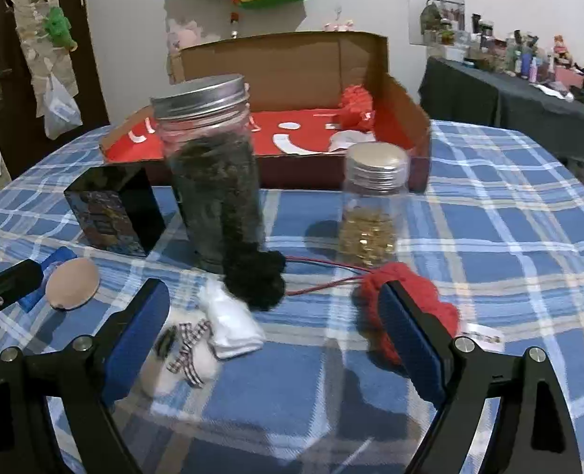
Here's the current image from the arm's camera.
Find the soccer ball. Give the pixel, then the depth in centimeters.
No soccer ball in view, so I can't say.
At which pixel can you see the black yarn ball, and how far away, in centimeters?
x=257, y=279, 16.4 cm
